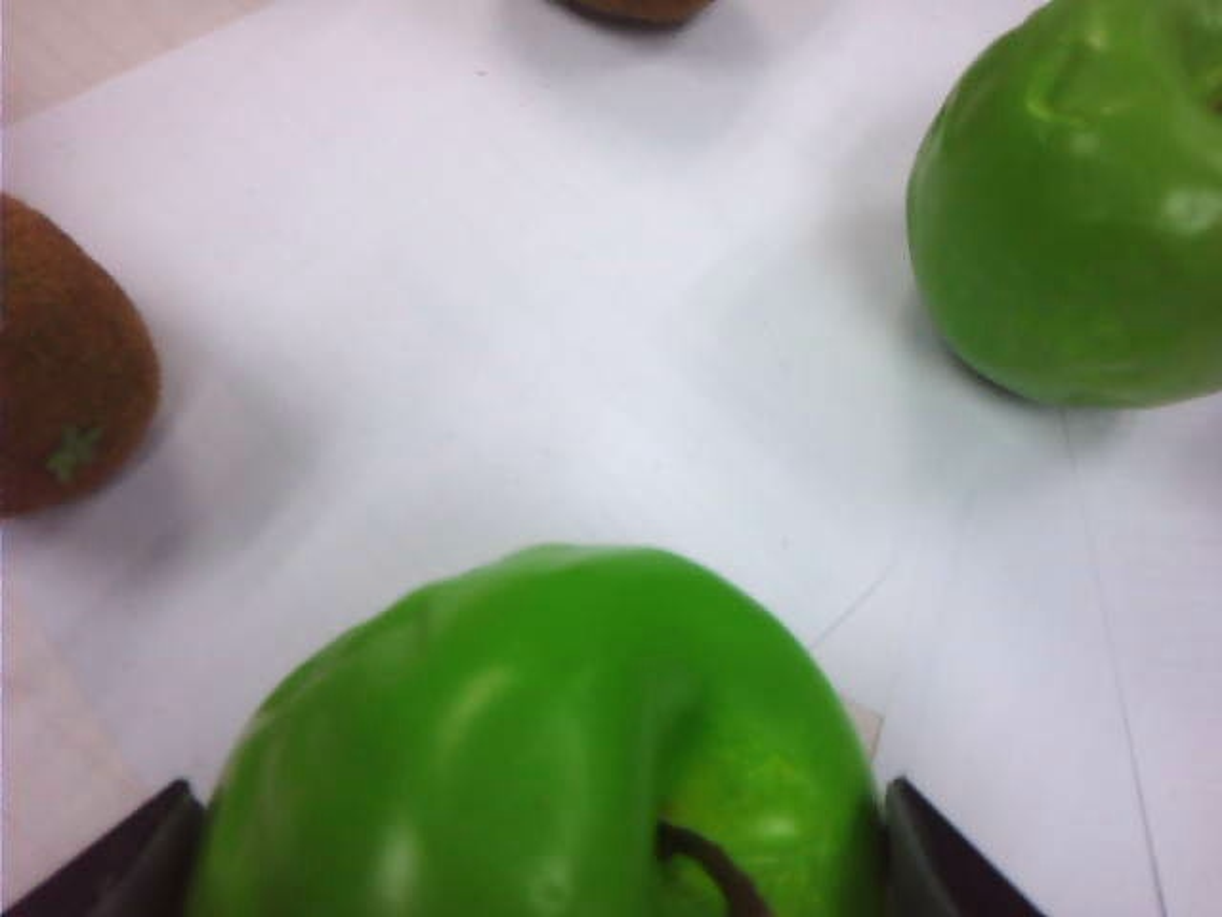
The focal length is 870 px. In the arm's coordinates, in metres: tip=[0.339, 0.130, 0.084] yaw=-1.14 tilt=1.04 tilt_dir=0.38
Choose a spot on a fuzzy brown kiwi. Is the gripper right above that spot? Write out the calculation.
Fuzzy brown kiwi: pixel (79, 358)
Spot straight below the gripper: (540, 793)
Error right in the image ≈ -0.075 m
Error up in the image ≈ 0.063 m
Image right, in the arm's axes = (cos(yaw), sin(yaw)) = (cos(-1.14), sin(-1.14)) = (0.418, -0.909)
Image up, in the arm's axes = (-sin(yaw), cos(yaw)) = (0.909, 0.418)
Move = error right × image right + error up × image up = -0.075 × (0.418, -0.909) + 0.063 × (0.909, 0.418) = (0.026, 0.095) m
New position = tip + move = (0.339, 0.130) + (0.026, 0.095) = (0.365, 0.225) m
Length of the move = √(0.026² + 0.095²) = 0.098 m
Lined up (within 0.02 m)? 0.098 ≥ 0.02, so no
